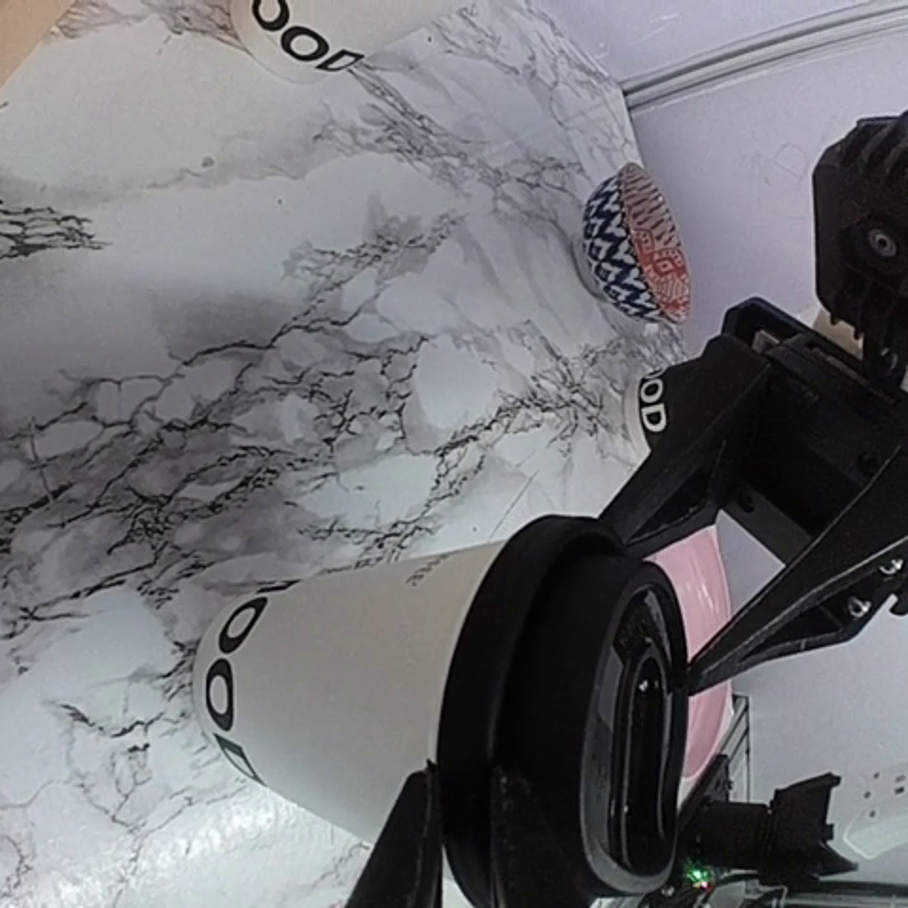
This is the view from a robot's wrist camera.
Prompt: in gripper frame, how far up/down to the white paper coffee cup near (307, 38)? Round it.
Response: up 15 cm

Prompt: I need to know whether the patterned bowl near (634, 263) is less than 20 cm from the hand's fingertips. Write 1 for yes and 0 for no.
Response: 0

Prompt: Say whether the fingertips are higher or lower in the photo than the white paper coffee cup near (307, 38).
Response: lower

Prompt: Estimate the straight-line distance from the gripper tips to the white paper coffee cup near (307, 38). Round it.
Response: 25 cm

